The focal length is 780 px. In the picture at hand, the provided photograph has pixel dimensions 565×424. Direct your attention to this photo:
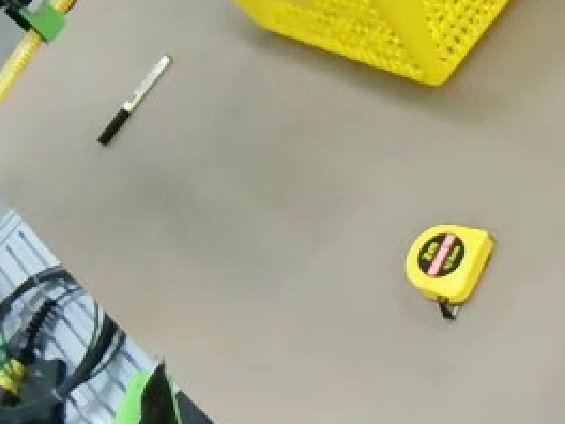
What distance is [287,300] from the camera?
716 millimetres

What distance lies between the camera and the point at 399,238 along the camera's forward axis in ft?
2.216

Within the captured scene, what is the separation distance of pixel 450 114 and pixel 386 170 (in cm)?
8.0

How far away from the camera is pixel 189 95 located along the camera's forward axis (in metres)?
0.988

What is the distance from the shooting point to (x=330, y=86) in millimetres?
830

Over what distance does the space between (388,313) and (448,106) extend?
0.213 m

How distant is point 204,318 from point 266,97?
276 millimetres

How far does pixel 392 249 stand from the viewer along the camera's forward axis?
2.212 feet

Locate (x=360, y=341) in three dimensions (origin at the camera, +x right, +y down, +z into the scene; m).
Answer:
(0.064, 0.109, 0.645)

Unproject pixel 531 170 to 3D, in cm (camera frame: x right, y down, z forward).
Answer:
(20.8, -3.3, 63.0)

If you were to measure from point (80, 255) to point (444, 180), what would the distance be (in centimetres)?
46.8

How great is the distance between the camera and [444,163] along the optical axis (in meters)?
0.690

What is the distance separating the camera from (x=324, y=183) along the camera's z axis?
0.764 m

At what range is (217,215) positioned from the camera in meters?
0.834

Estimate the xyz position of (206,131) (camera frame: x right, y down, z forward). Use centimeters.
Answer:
(-9.1, -9.4, 92.1)

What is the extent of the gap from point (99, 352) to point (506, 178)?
1.401 feet

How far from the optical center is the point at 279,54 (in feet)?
3.003

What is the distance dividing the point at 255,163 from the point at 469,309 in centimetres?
32.8
